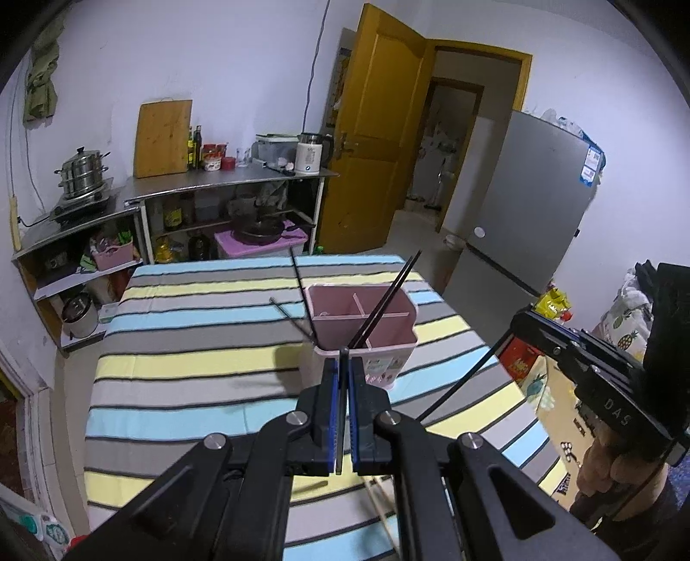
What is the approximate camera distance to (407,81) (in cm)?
141.2

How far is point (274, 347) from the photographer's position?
16.87 inches

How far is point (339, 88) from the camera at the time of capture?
1354 millimetres

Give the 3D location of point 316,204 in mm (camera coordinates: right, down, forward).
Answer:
(-154, -562, 1561)

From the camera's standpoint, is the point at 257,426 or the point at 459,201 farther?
the point at 459,201

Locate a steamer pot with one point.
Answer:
(84,173)

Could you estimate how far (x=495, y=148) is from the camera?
7.200 ft

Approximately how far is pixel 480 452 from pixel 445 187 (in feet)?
13.88

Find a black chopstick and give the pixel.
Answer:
(343, 414)

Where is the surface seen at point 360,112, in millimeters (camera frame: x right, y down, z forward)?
(124, -1174, 1403)

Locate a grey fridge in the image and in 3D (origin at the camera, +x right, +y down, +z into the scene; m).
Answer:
[535,207], at (0.873, -0.398, 0.910)

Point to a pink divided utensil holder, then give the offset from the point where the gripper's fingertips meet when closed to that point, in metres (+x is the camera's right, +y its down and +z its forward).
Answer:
[367, 332], offset (0.033, 0.012, 0.207)

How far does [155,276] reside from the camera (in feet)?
1.70

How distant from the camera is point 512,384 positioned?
434 millimetres

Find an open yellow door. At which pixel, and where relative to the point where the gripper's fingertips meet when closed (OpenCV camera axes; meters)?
[380, 130], offset (0.272, -1.199, 1.455)

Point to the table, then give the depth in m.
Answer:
(194,345), 0.388 m

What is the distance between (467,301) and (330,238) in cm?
105.5

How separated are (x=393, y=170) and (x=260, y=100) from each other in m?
1.16

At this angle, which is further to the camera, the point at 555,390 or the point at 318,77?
the point at 318,77

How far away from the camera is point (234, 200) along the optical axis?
150.6 cm

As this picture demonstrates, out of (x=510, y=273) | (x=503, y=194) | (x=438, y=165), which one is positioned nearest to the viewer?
(x=503, y=194)

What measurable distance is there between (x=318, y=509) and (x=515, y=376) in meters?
1.52

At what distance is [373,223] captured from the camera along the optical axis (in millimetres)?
2165
